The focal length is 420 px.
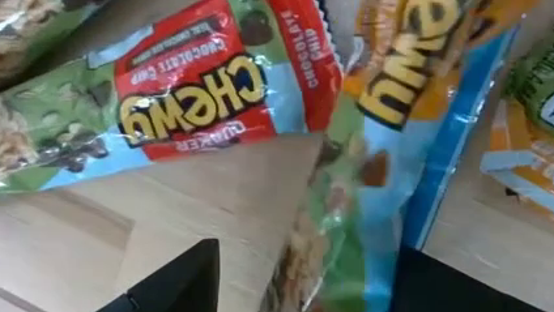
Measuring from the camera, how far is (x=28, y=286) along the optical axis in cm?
13.2

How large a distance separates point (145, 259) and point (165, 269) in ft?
0.139

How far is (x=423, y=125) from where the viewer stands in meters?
0.076

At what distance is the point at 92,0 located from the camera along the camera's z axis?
0.097 metres

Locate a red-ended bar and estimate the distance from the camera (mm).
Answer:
(144, 107), 95 mm

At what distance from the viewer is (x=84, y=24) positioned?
114mm

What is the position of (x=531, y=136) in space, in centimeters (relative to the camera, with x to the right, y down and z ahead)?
(4.9, -0.4, 8.4)

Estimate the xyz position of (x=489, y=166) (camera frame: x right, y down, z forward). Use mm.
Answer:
(44, 2, 88)

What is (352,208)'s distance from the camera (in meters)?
0.080

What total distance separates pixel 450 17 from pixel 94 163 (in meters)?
0.081

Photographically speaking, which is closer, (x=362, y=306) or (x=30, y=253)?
(x=362, y=306)

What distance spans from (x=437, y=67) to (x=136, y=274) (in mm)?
100

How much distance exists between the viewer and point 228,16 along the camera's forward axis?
93mm

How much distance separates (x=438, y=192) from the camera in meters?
0.096

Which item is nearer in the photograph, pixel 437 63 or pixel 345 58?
pixel 437 63

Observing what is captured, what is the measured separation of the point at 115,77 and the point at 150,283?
0.048 metres

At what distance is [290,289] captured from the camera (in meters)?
0.089

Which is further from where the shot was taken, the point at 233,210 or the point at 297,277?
the point at 233,210
